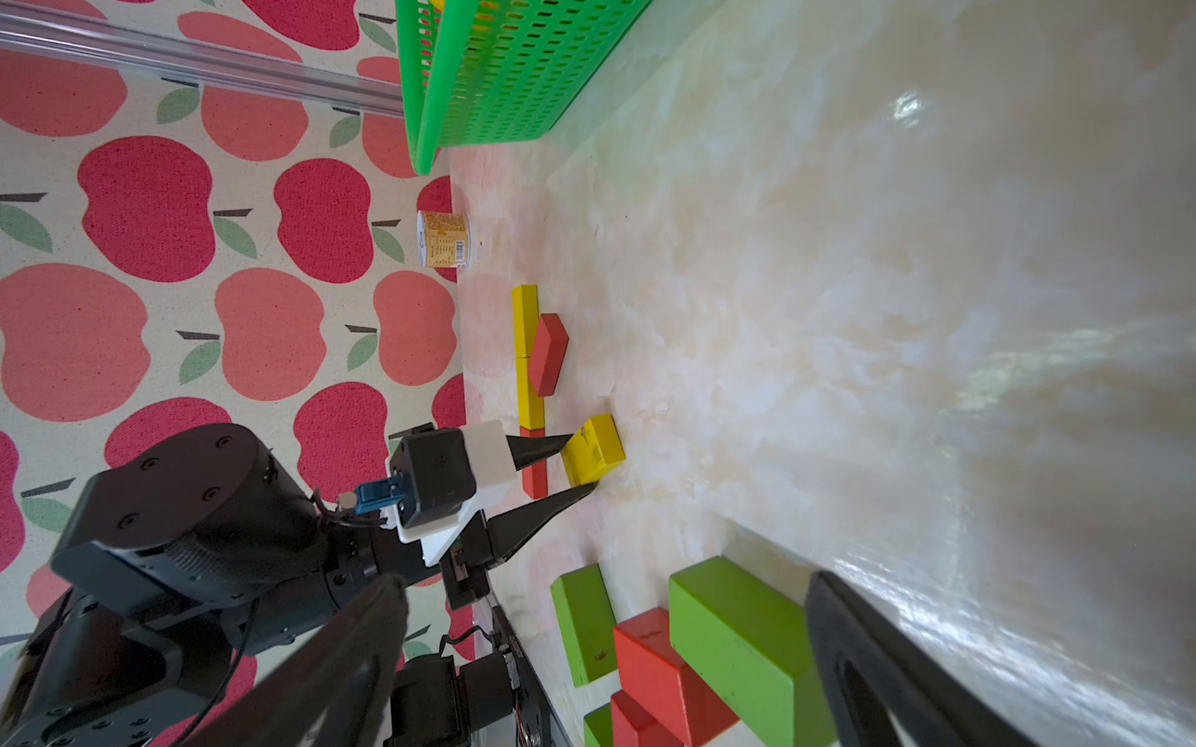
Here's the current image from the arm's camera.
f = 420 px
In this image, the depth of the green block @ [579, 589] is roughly 286 mm.
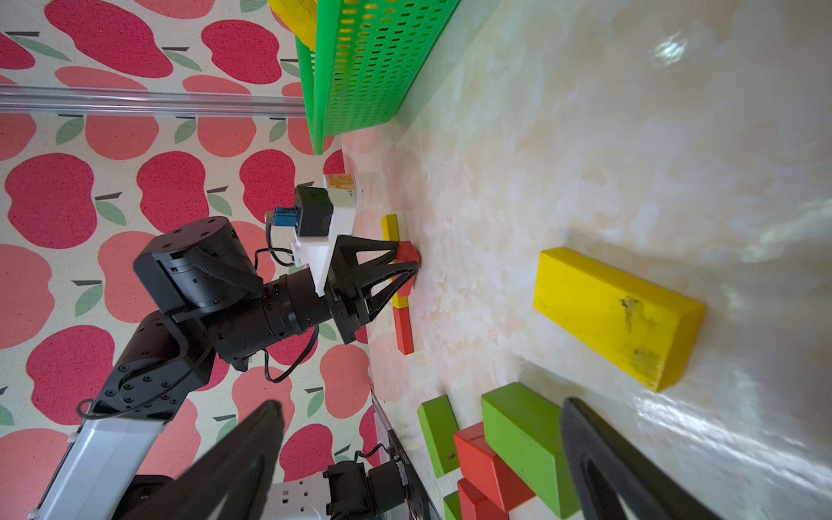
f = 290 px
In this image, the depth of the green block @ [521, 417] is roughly 161 mm.
